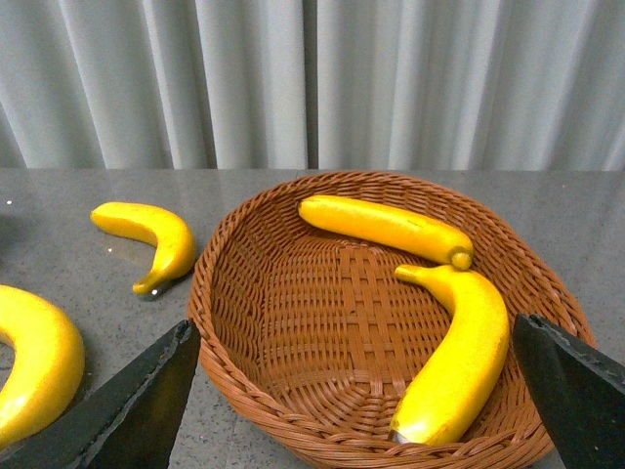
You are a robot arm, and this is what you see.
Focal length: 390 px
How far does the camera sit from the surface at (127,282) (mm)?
380 mm, roughly.

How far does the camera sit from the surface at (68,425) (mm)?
65 mm, roughly.

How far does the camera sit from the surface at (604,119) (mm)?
626 mm, roughly.

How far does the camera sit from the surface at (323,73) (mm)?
588 mm, roughly.

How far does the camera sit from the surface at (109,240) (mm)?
451 mm, roughly.

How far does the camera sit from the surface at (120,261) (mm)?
413 mm, roughly.

